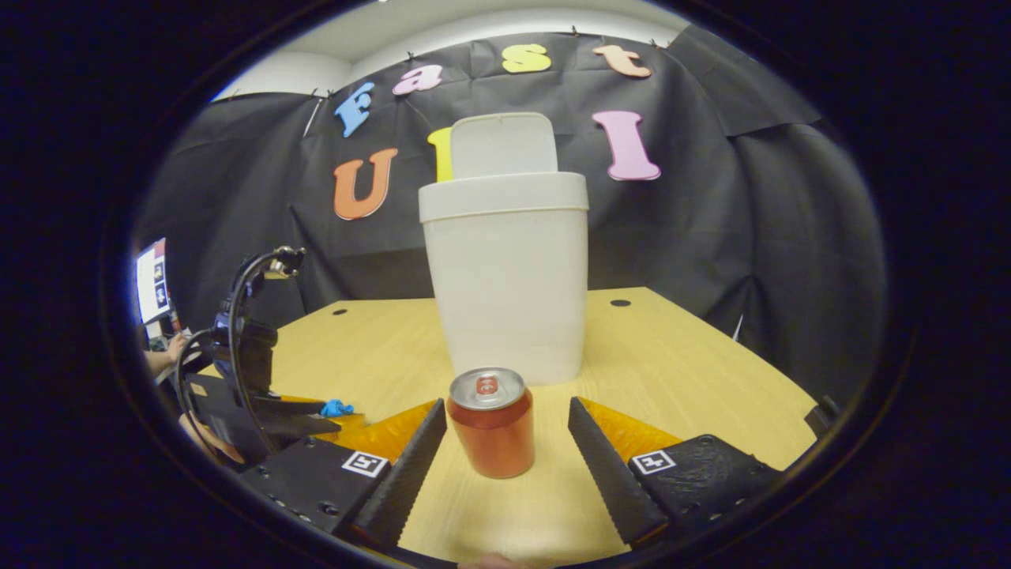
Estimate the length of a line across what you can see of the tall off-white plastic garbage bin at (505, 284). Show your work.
Physical size ≈ 19.0 cm
Edge pixels: (426, 248), (588, 248)
Apparent size = 588 − 426 = 162 px
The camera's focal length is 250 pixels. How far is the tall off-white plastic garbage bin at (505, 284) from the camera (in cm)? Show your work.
Distance = focal length × physical size / apparent size = 250 × 19.0 / 162 = 29.3 cm
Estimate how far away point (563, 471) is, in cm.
18.0
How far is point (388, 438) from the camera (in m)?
0.090
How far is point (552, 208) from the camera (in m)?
0.254
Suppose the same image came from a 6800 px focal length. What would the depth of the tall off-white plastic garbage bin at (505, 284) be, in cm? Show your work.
Distance = focal length × physical size / apparent size = 6800 × 19.0 / 162 = 797.5 cm
